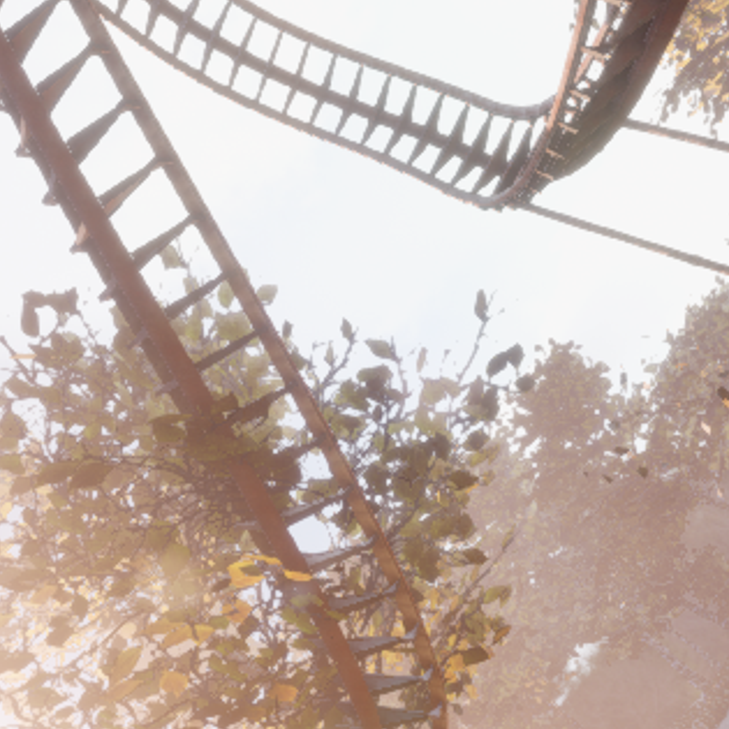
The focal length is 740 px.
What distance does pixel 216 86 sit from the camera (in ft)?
71.5

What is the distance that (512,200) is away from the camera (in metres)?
17.4

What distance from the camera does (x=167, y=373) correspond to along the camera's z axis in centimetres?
1203

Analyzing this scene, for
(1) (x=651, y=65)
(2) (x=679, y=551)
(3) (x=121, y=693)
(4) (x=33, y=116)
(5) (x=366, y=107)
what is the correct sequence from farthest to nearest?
(2) (x=679, y=551) → (5) (x=366, y=107) → (1) (x=651, y=65) → (4) (x=33, y=116) → (3) (x=121, y=693)

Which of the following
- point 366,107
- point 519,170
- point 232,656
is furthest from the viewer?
point 366,107

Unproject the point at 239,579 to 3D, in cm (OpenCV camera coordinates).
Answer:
(-182, 313, 1019)

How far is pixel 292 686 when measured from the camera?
11.1 meters

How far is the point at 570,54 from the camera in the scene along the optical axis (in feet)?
39.0

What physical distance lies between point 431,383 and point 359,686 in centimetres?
765

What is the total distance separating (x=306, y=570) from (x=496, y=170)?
1311 centimetres

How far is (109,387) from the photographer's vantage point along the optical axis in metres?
16.8

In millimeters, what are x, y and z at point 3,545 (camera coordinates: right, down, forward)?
(-10557, 5256, 20006)

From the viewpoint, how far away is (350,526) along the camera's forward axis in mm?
13322

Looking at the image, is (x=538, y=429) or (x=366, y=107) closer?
(x=366, y=107)

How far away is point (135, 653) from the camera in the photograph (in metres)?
9.87

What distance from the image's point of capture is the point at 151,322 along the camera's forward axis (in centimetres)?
1067

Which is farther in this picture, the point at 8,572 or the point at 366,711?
the point at 8,572

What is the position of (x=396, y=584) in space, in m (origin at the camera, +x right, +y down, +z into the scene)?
(0.50, 3.60, 11.65)

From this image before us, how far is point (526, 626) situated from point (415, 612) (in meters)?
54.8

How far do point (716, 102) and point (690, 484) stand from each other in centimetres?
3174

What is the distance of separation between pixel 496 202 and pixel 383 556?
30.7 ft

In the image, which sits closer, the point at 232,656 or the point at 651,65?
the point at 651,65

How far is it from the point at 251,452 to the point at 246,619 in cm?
295
